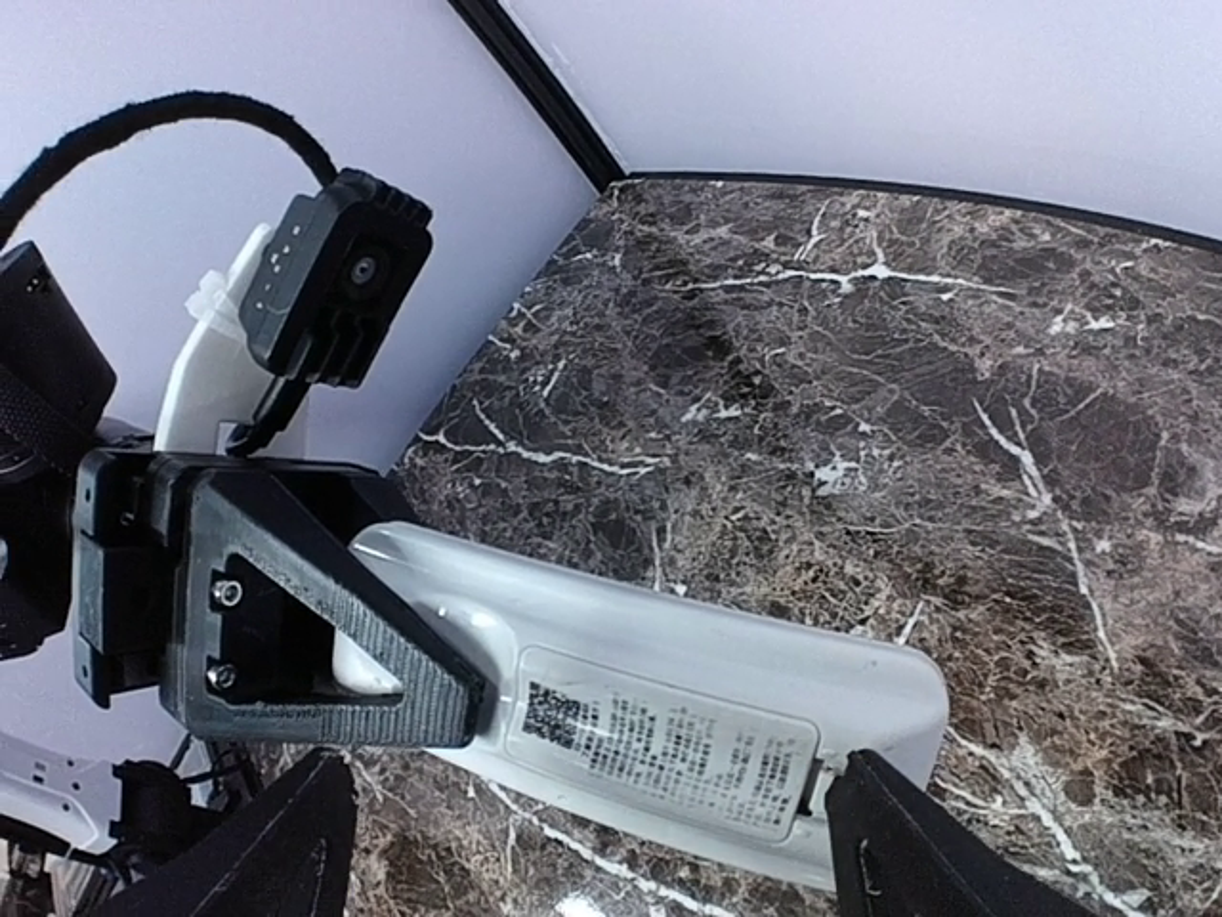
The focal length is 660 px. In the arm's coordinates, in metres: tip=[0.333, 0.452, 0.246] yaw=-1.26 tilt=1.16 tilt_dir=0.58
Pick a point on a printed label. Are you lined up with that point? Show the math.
Printed label: at (697, 759)
Going straight down, the gripper lands at: (647, 802)
Error right in the picture ~ 0.011 m
Error up in the picture ~ 0.006 m
Picture right, in the arm's axes = (cos(yaw), sin(yaw)) = (cos(-1.26), sin(-1.26)) = (0.306, -0.952)
Picture up, in the arm's axes = (-sin(yaw), cos(yaw)) = (0.952, 0.306)
Move = error right * picture right + error up * picture up = 0.011 * (0.306, -0.952) + 0.006 * (0.952, 0.306) = (0.009, -0.009) m
Target = tip + move = (0.333, 0.452) + (0.009, -0.009) = (0.342, 0.443) m
Distance to move = sqrt(0.009**2 + (-0.009)**2) = 0.013 m
Lined up (within 0.02 m)? 0.013 < 0.02, so yes
